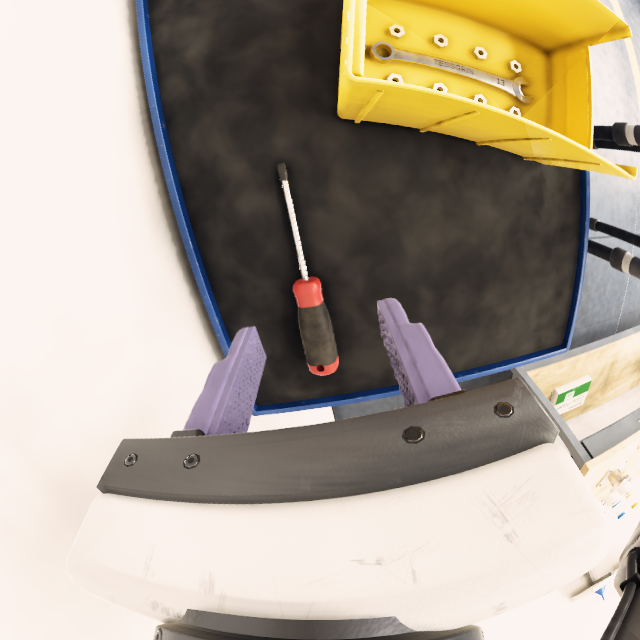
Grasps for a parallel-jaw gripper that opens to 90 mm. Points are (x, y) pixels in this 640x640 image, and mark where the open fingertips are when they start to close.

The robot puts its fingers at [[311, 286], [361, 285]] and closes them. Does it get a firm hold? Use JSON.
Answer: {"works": false, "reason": "finger_hits_object"}

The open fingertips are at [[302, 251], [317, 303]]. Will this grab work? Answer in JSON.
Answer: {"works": false, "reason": "too_narrow"}

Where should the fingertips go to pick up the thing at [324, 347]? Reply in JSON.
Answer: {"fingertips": [[281, 275], [329, 267]]}

